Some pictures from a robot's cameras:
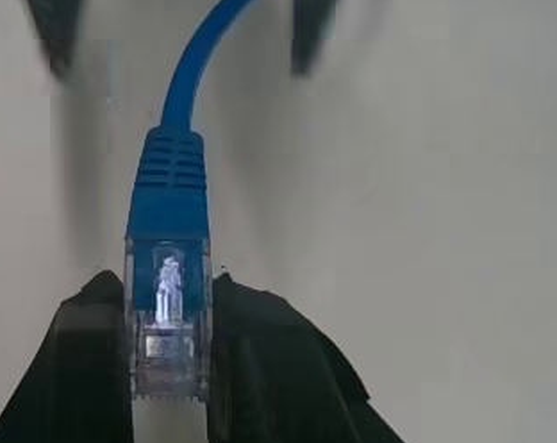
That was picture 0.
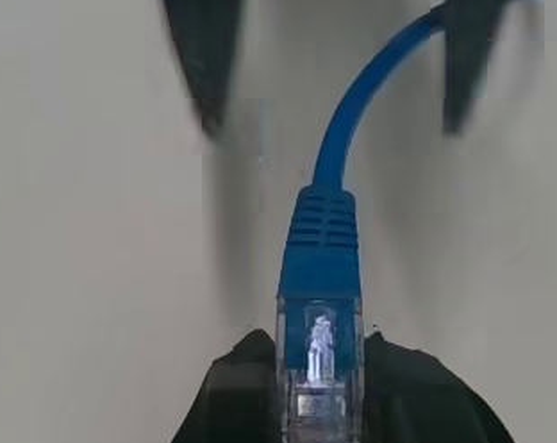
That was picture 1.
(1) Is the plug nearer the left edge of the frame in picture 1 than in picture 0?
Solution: No.
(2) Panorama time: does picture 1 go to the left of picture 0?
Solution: Yes.
